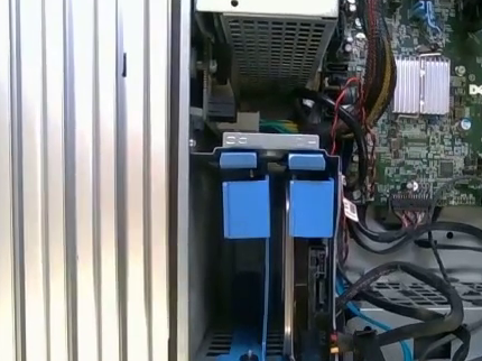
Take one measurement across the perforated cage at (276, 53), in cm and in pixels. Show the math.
Real size ≈ 4.9 cm
Opposite edges: (232, 52), (321, 55)
Apparent size = √((321 - 232)² + (55 - 52)²) = 89 px
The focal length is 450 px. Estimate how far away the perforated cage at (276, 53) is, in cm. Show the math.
Depth = focal length · real size / apparent size = 450 · 4.9 / 89 = 24.8 cm
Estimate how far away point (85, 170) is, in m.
0.341
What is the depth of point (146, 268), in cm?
34.6
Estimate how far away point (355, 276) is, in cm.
35.9
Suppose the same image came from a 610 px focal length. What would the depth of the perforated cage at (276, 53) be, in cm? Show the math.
Depth = focal length · real size / apparent size = 610 · 4.9 / 89 = 33.6 cm
